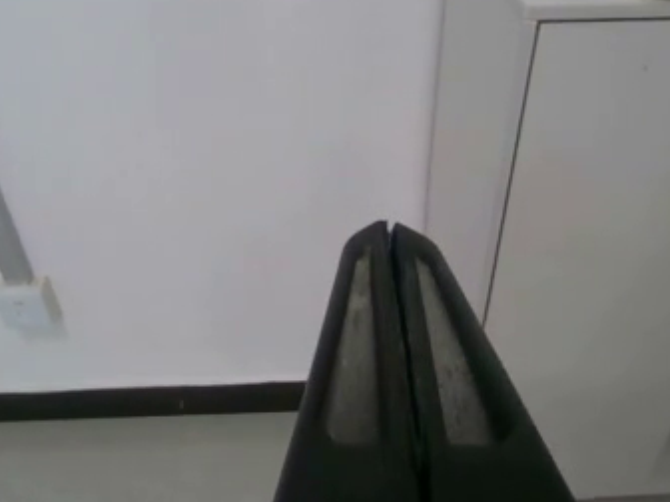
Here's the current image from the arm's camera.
I'd like to know which is nearer the camera: point (116, 34) or point (509, 319).
A: point (116, 34)
B: point (509, 319)
B
camera to point (314, 108) distance pls
A: 71.2 cm
B: 125.2 cm
A
whats closer to the camera point (569, 309) or point (228, 469)
A: point (569, 309)
B: point (228, 469)
A
I'm wondering how far point (509, 319) is from point (228, 469).
A: 33.8 cm
B: 56.1 cm
C: 20.4 cm
B
